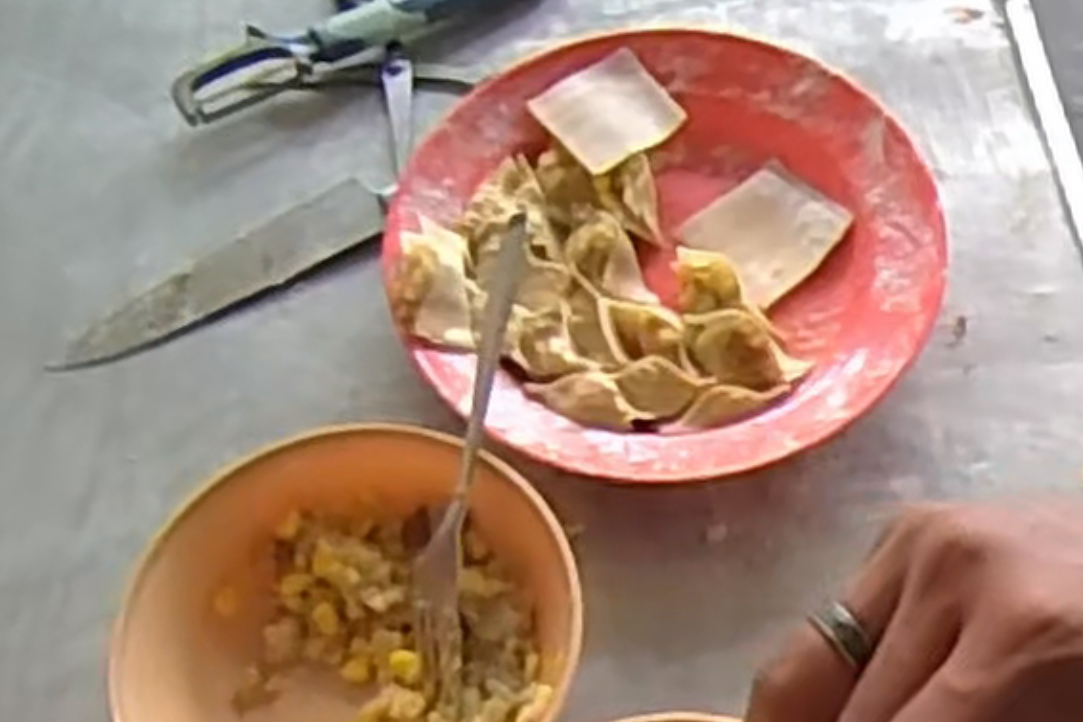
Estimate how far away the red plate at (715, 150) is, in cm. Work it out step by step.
Endpoints: (380, 256), (950, 256)
True size ≈ 22.3 cm
Apparent size = 950 - 380 = 570 px
Focal length ≈ 1480 px
Distance from the camera = focal length × true size / apparent size = 1480 × 22.3 / 570 = 57.9 cm
